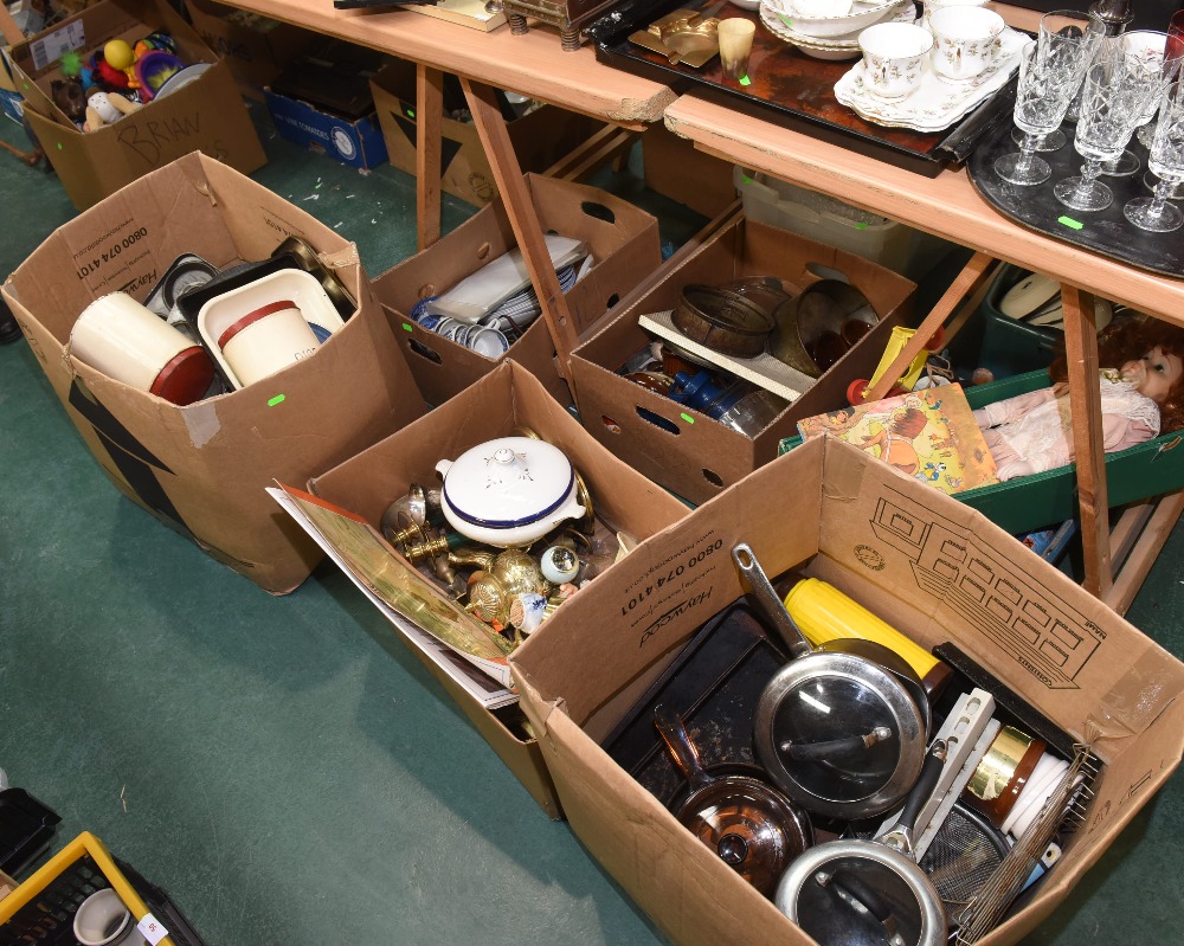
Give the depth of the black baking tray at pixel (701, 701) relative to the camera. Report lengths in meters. The black baking tray at pixel (701, 701) lies at roughly 1.629 meters from the camera.
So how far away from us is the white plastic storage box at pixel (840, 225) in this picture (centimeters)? The estimated depth of the white plastic storage box at pixel (840, 225) from the camera is 209.1 centimeters.
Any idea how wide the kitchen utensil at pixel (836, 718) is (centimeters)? From the image, the width of the kitchen utensil at pixel (836, 718) is estimated at 19.2 centimeters.
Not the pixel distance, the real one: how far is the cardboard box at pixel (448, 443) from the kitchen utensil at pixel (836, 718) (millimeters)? From the cardboard box at pixel (448, 443) to the kitchen utensil at pixel (836, 718) it is 644 millimeters.
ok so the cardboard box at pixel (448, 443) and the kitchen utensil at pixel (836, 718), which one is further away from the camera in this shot Looking at the cardboard box at pixel (448, 443) and the kitchen utensil at pixel (836, 718), the one further back is the cardboard box.
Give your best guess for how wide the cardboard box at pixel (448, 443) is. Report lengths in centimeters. The real-world width of the cardboard box at pixel (448, 443) is close to 45.8 centimeters.
